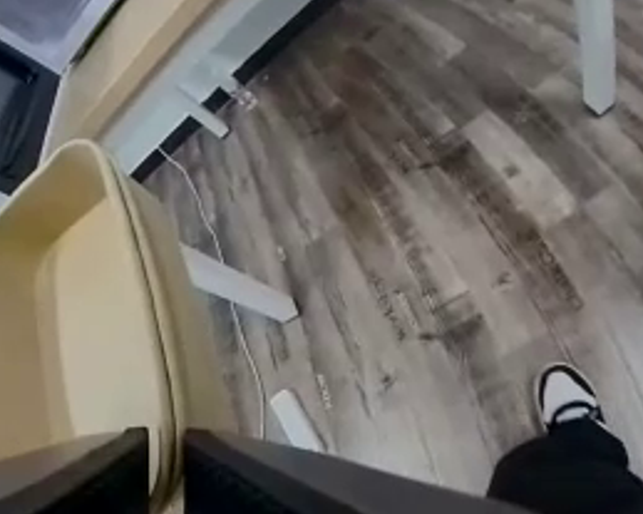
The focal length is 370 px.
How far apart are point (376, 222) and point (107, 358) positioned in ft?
3.18

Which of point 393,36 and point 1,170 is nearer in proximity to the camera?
point 1,170

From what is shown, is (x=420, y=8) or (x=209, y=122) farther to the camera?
(x=209, y=122)

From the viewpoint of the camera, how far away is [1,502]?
0.04 metres

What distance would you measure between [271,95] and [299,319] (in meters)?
0.95

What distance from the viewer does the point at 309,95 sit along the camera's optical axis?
4.544 ft

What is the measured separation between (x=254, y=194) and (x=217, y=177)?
0.845ft

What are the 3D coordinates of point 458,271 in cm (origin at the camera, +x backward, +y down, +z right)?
(-91.7, 3.3, 31.5)

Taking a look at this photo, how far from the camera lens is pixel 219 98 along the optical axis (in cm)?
155.8

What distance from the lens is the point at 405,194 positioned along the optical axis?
1053 mm

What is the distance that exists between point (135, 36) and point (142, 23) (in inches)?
0.83

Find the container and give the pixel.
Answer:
(63, 329)

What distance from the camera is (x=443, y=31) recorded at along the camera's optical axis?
117.6 centimetres

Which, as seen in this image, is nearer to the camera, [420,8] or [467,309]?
[467,309]

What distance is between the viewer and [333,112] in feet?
4.24

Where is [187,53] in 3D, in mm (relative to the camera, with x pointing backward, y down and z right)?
(-392, -243, -141)

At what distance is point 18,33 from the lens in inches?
17.70

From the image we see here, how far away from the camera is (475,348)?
83.6 centimetres
